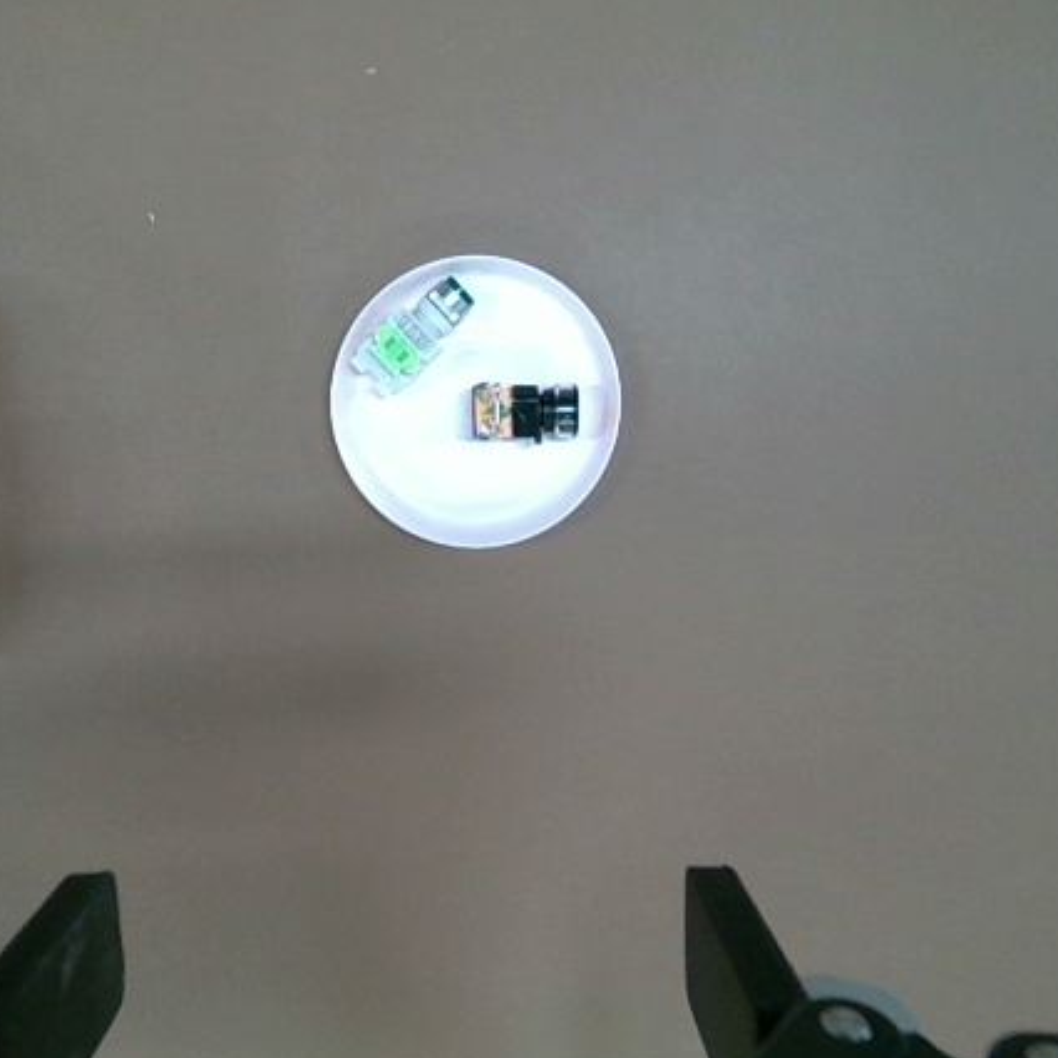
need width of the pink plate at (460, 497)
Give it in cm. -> 18.7 centimetres
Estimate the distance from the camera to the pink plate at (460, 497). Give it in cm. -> 63.3 centimetres
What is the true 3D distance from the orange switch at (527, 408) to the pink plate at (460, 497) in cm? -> 7.3 centimetres
